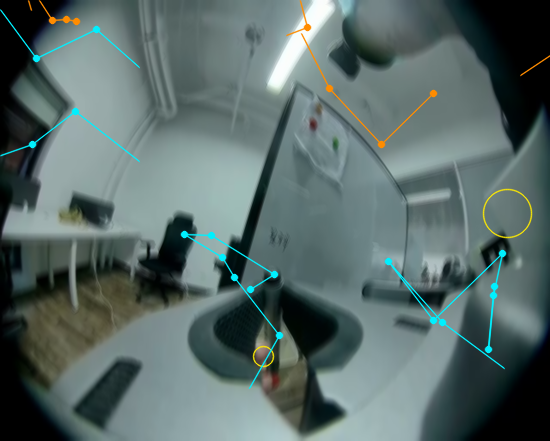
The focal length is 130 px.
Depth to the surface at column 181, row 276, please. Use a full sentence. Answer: The photo places the surface at column 181, row 276 at a depth of 1.72 m.
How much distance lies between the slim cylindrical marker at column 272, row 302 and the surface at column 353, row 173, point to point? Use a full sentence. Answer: Measured in 3D, the distance from the slim cylindrical marker at column 272, row 302 to the surface at column 353, row 173 is 0.49 m.
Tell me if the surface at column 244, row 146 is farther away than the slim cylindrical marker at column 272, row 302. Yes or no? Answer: Yes
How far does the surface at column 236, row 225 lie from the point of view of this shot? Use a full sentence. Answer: The photo places the surface at column 236, row 225 at a depth of 2.11 m.
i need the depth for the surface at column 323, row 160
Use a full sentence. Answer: The surface at column 323, row 160 has a depth from the camera of 0.35 m.
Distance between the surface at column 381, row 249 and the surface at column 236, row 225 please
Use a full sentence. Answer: The segment joining the surface at column 381, row 249 and the surface at column 236, row 225 has a length of 1.96 m.
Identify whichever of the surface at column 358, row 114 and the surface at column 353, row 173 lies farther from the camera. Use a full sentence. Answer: Given the surface at column 358, row 114 and the surface at column 353, row 173, the farther one from the lens is the surface at column 358, row 114.
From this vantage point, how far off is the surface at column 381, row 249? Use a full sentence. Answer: The range from the camera to the surface at column 381, row 249 is 0.51 m.
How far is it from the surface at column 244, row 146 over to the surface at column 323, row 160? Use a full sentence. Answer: A straight line from the surface at column 244, row 146 to the surface at column 323, row 160 would be 2.30 m long.
